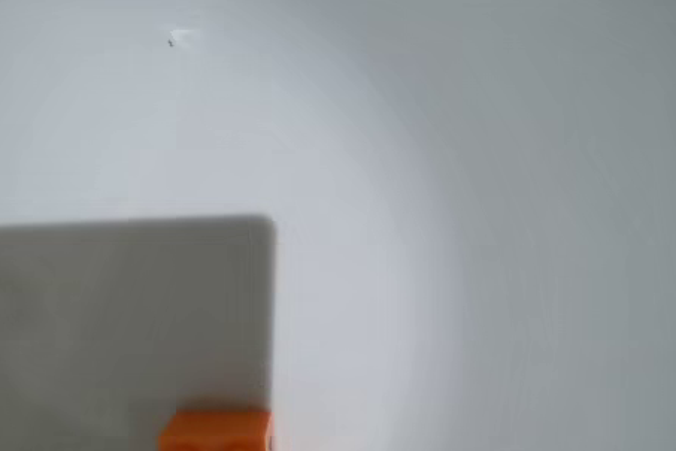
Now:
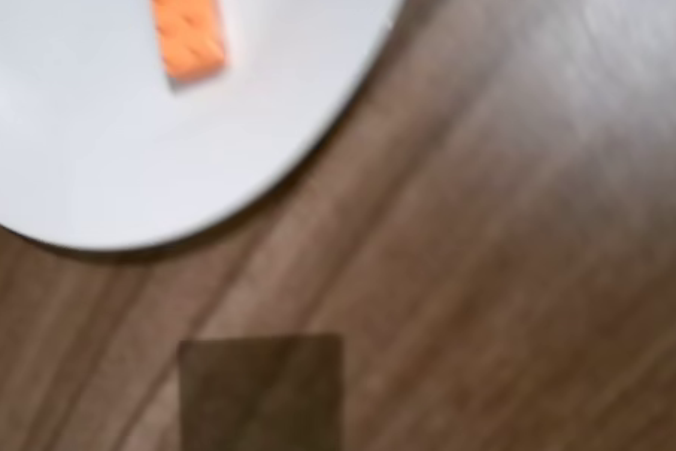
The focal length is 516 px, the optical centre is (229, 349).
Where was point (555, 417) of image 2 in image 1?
out of view
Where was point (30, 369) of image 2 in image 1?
out of view
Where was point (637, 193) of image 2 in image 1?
out of view
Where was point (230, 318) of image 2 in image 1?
out of view
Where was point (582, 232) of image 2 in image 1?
out of view
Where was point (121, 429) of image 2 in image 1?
out of view
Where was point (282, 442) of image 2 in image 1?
out of view
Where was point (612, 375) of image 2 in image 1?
out of view
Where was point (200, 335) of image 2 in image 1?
out of view
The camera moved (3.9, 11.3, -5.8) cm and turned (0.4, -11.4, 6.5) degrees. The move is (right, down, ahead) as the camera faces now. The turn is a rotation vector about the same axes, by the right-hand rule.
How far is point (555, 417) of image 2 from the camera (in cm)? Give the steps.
In image 1: out of view, so can't triangulate
Depth ≈ 14.6 cm
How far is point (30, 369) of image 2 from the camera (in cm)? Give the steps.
In image 1: out of view, so can't triangulate
Depth ≈ 21.7 cm
